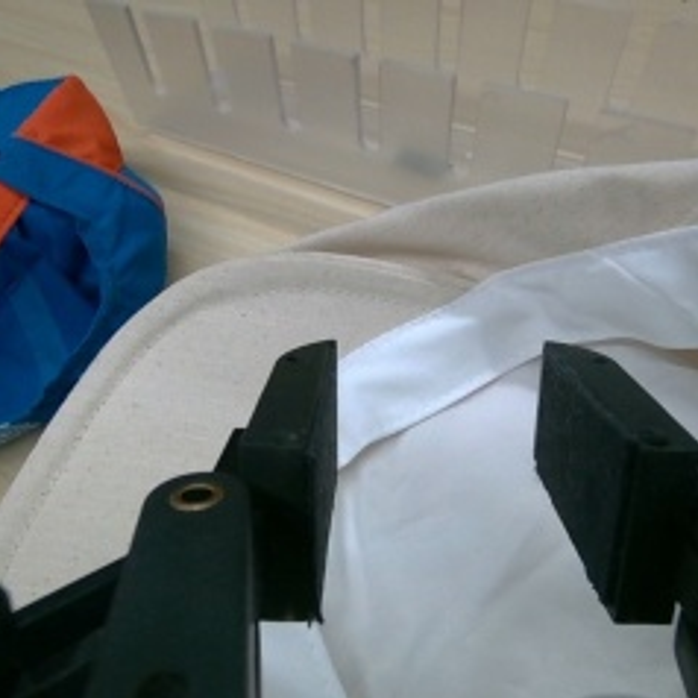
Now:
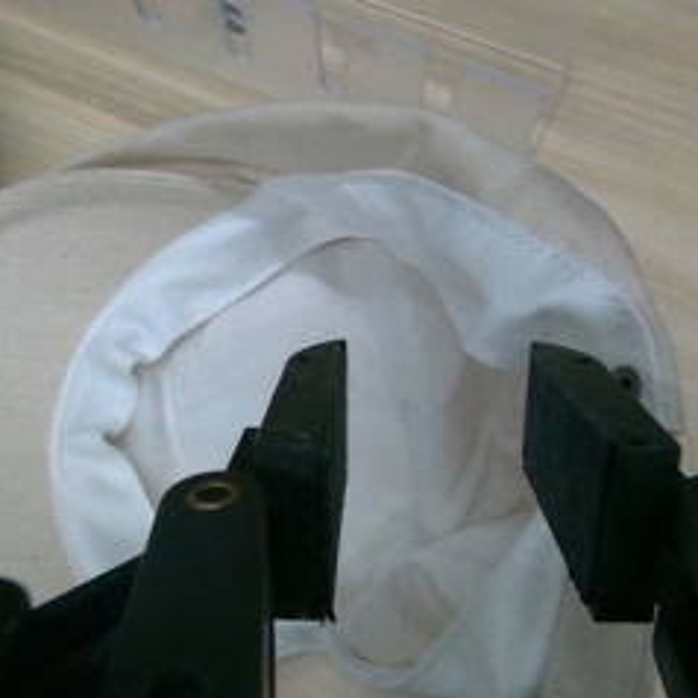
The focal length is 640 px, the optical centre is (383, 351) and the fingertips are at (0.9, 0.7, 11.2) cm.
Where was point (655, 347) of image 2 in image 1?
out of view
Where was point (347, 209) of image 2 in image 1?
[597, 294]
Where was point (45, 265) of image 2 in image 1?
[230, 352]
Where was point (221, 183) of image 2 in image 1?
[439, 276]
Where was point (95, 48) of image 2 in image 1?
[297, 186]
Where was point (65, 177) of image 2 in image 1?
[277, 257]
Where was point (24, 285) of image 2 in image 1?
[203, 372]
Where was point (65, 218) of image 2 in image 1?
[265, 302]
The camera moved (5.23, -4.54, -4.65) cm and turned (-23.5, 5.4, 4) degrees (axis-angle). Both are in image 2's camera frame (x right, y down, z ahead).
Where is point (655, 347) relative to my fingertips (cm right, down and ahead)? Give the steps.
Same point in image 1: out of view, so can't triangulate
Depth: about 11.7 cm
Right of the camera = (x - centre x) * depth / focal length = (655 - 383) * 11.7 / 640 = 5.0 cm
Down from the camera = (y - centre y) * depth / focal length = (347 - 351) * 11.7 / 640 = -0.1 cm
From the fingertips = (right, down, depth) - fingertips = (5.0, -0.1, 11.7) - (0.9, 0.7, 11.2) = (4.1, -0.8, 0.5) cm
Between the fingers? maybe
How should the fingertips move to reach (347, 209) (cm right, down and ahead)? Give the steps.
Same point in image 1: (597, 294)
Lens distortion: small
Corrected for the turn = (597, 294) rotated by (23.5, -5.4, -4) degrees = (541, -7)
Parallax in y = -7 - 209 = -216 px
Pixels from centre = -7 - 351 = -358 px
Depth = (focal length * move down - pixels from centre * move ahead) / parallax = (640 * (-4.54) - (-358) * (-4.65)) / (-216) = (-2905.6 - 1664.7) / (-216) = -4570.3 / (-216) = 21.2 cm
Right of the camera = (x - centre x) * depth / focal length = (347 - 383) * 21.2 / 640 = -1.2 cm
Down from the camera = (y - centre y) * depth / focal length = (209 - 351) * 21.2 / 640 = -4.7 cm
From the fingertips = (right, down, depth) - fingertips = (-1.2, -4.7, 21.2) - (0.9, 0.7, 11.2) = (-2.1, -5.4, 10.0) cm
Between the fingers? no
